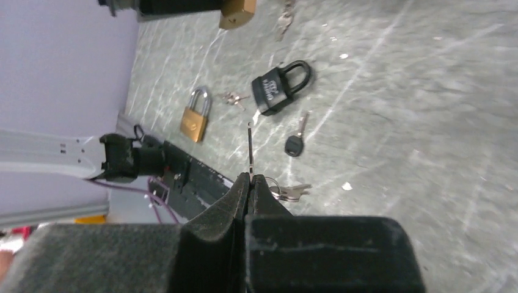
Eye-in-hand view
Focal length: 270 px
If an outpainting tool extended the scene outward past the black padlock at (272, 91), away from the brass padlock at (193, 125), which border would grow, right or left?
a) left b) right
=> b)
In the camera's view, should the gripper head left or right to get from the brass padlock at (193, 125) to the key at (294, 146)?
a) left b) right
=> b)
